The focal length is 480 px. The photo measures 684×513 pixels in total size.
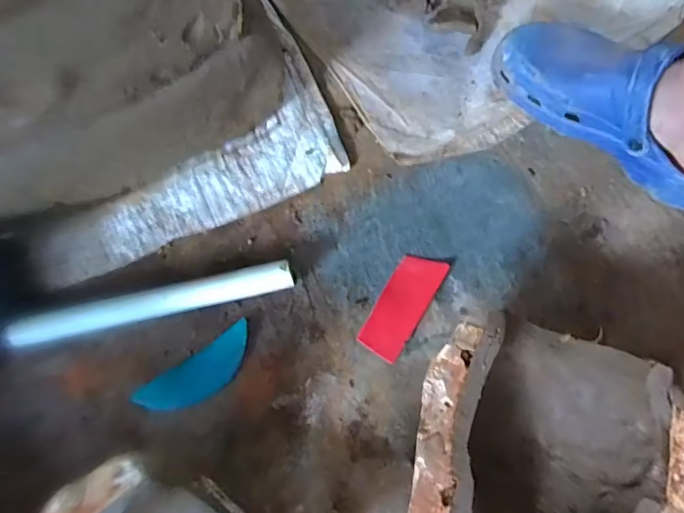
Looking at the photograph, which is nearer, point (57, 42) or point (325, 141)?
point (57, 42)

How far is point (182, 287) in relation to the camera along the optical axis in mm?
447

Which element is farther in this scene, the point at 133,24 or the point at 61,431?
the point at 61,431

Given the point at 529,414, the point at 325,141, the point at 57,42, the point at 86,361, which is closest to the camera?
the point at 57,42

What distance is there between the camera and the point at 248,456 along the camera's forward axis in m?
0.419

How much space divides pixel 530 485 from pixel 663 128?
0.336 meters

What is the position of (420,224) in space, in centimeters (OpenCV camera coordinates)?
(8.0, -3.3, 49.0)

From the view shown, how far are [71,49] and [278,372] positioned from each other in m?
0.300

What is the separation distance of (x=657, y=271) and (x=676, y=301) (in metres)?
0.031

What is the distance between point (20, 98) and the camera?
1.120ft

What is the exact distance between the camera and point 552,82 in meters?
0.477

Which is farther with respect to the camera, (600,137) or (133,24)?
(600,137)

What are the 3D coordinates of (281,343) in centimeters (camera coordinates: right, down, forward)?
(-5.7, 8.2, 45.1)

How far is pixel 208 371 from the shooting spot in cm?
44.1

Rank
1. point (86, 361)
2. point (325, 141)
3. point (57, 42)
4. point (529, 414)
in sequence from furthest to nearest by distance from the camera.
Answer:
point (325, 141) > point (86, 361) > point (529, 414) > point (57, 42)

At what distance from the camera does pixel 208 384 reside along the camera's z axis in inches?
17.18

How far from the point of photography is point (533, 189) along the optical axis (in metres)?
0.495

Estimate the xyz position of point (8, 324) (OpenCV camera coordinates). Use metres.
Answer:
(-0.306, 0.063, 0.439)

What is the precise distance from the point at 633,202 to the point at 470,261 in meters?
0.182

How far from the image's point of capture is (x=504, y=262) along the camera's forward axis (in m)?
0.471

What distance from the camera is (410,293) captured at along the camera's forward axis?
0.464 metres

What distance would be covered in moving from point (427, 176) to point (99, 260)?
34.7cm

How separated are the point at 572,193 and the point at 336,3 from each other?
35.9 centimetres
